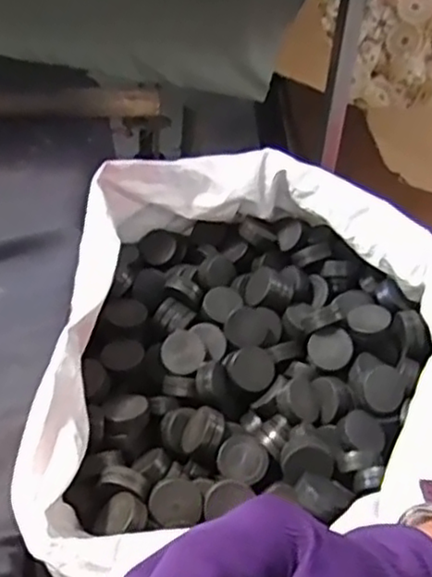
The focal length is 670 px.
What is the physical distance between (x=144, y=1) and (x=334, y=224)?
301mm

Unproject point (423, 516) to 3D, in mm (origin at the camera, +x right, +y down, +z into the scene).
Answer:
(95, 105, 309)

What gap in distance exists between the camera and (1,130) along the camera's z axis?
0.657m

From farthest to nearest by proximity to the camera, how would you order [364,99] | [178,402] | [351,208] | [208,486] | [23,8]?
[364,99] > [23,8] > [351,208] > [178,402] > [208,486]

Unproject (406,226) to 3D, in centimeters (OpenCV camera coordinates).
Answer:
(14.7, -4.8, 51.7)

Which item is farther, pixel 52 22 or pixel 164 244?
pixel 52 22

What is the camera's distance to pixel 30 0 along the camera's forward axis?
2.179 ft

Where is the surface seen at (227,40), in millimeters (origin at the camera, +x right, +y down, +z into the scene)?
(11, -255, 690)

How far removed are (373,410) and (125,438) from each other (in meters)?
0.175

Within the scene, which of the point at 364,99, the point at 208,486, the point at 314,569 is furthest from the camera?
the point at 364,99

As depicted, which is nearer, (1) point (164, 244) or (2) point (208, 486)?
(2) point (208, 486)

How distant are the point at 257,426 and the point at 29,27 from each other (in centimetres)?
47.3

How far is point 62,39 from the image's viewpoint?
0.698m

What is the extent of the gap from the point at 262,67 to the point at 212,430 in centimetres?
43.1

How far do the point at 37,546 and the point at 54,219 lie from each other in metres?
0.284

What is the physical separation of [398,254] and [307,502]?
0.207 m

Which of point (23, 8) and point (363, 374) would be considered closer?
point (363, 374)

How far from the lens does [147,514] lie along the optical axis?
40.6 cm

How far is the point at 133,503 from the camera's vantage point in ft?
1.327

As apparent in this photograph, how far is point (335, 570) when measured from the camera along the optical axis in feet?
0.763

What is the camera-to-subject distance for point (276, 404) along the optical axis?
0.482m

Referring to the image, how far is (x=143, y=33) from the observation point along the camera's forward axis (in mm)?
686

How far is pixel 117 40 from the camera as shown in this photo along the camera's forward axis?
69.7 centimetres
